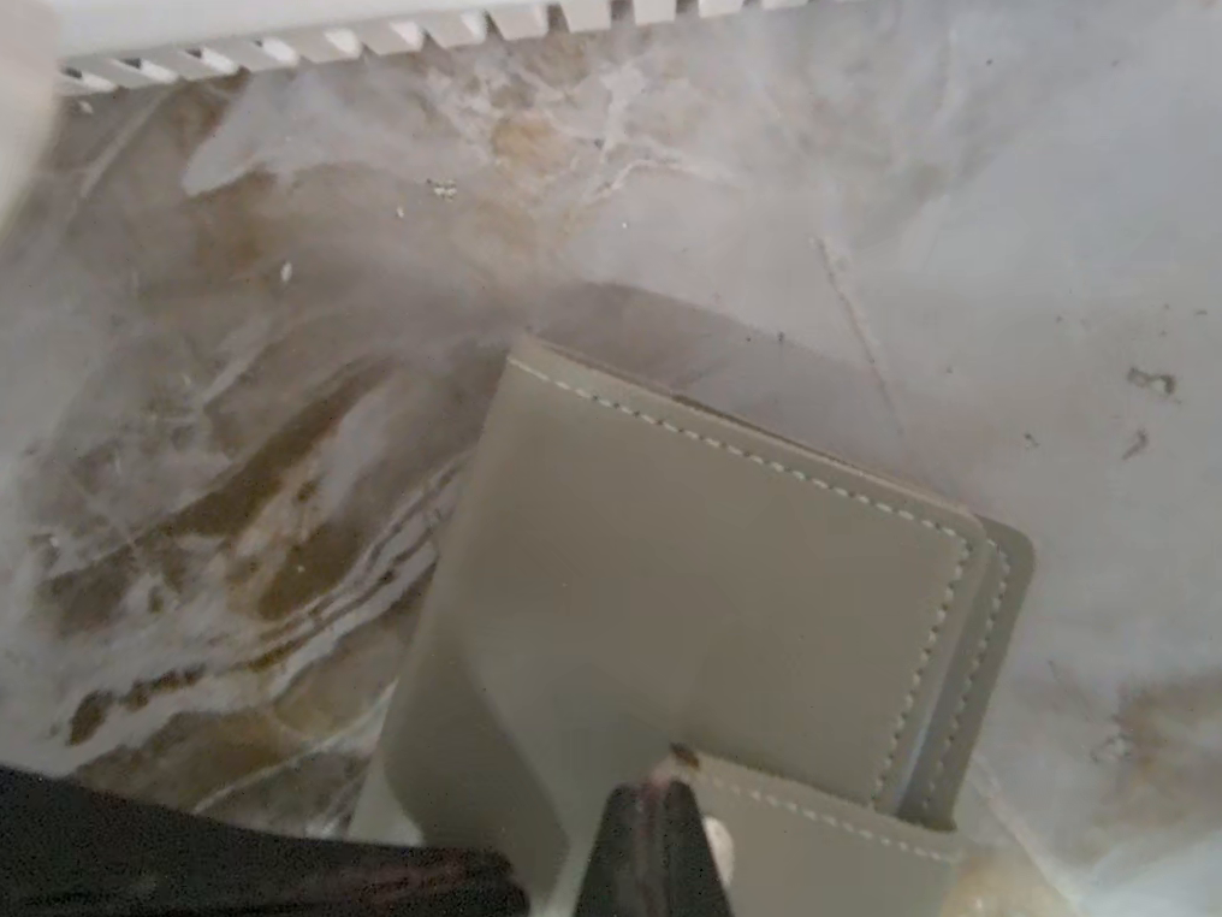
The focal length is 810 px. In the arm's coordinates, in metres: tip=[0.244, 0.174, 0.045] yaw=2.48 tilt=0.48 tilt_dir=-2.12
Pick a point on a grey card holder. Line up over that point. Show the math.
Grey card holder: at (696, 593)
Spot straight below the gripper: (663, 774)
Offset right in the image ≈ 0.004 m
Offset up in the image ≈ 0.022 m
Image right, in the arm's axes = (cos(yaw), sin(yaw)) = (cos(2.48), sin(2.48)) = (-0.789, 0.614)
Image up, in the arm's axes = (-sin(yaw), cos(yaw)) = (-0.614, -0.789)
Move = offset right × image right + offset up × image up = 0.004 × (-0.789, 0.614) + 0.022 × (-0.614, -0.789) = (-0.017, -0.015) m
New position = tip + move = (0.244, 0.174) + (-0.017, -0.015) = (0.227, 0.159) m
Length of the move = √((-0.017)² + (-0.015)²) = 0.023 m
Lined up already (within 0.02 m)? 0.023 ≥ 0.02, so no
